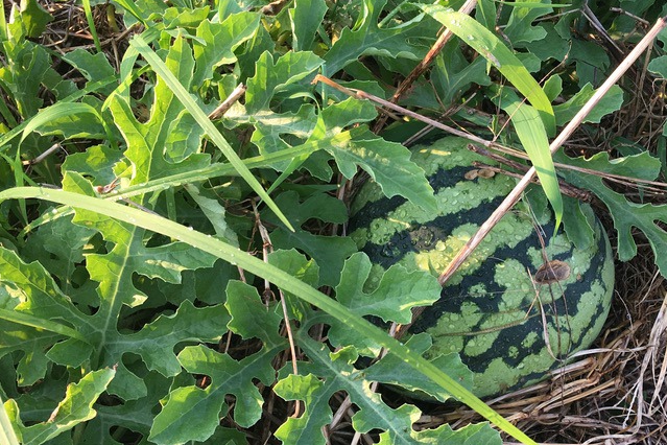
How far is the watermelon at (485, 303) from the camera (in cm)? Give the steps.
Edge pixels: (413, 148), (566, 359)
Actual size: about 18.2 cm
Apparent size = sqrt((566 - 413)^2 + (359 - 148)^2) = 261 px
Focal length: about 940 px
Depth = focal length * actual size / apparent size = 940 * 18.2 / 261 = 65.5 cm
